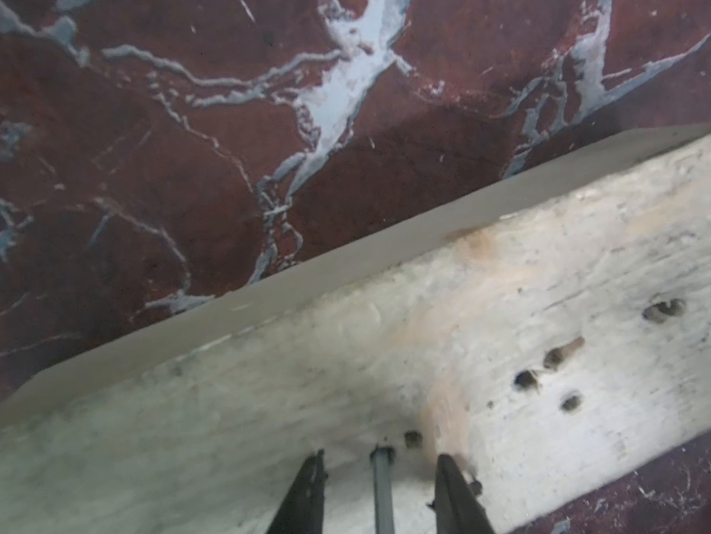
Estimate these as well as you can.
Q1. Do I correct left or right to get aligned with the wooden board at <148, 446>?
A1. left

